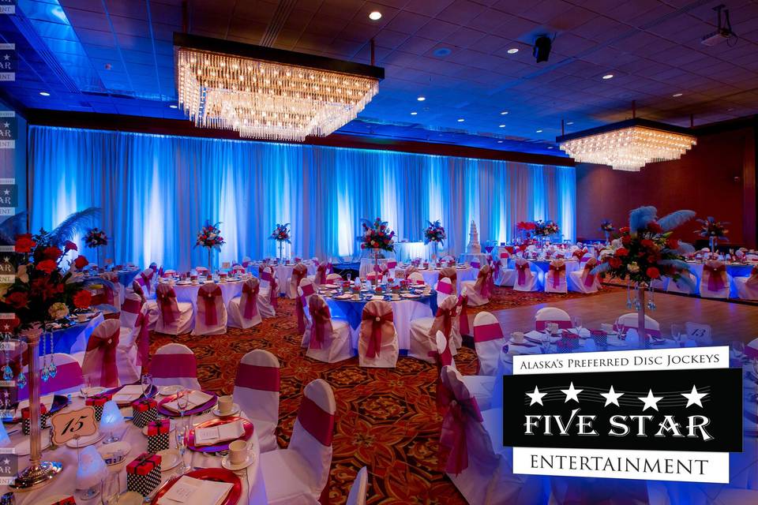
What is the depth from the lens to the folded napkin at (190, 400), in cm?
204.5
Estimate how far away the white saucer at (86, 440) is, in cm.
169.3
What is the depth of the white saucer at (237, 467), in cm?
151.0
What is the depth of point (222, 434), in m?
1.72
